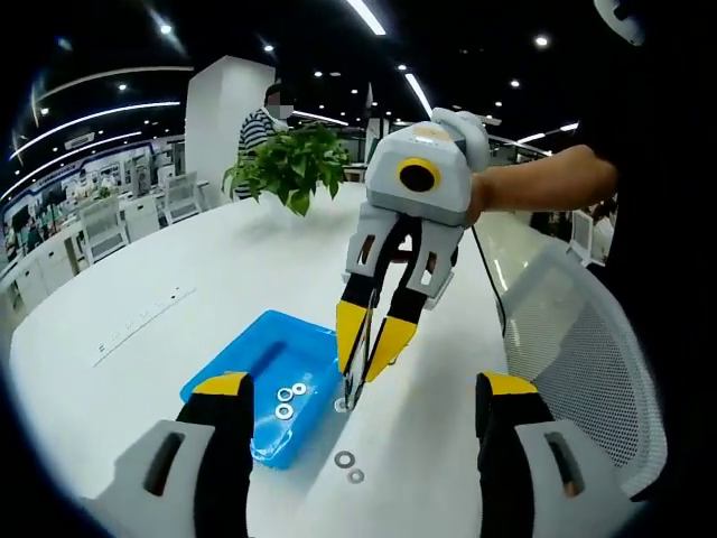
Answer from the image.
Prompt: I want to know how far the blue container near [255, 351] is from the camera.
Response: The depth is 26.3 centimetres.

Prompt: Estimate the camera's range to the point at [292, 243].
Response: 62.3 centimetres from the camera.

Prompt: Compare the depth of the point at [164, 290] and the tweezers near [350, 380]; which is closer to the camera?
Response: The nearer one is the tweezers near [350, 380].

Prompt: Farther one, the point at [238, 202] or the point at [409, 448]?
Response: The point at [238, 202].

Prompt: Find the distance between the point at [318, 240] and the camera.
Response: Around 65.5 centimetres.

